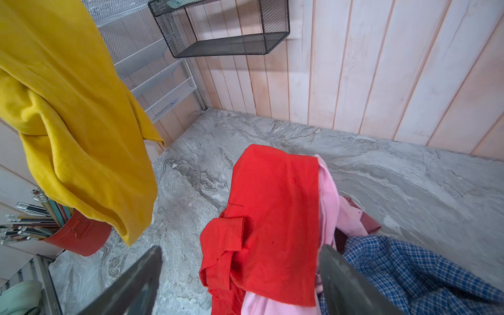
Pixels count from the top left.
1. The red garment near x=272, y=213 — depth? Answer in cm. Number only.
26.5
2. Sideways distance, fingertips to the red garment near x=272, y=213? Answer in cm. Number only. Use signs: + is right.
5.1
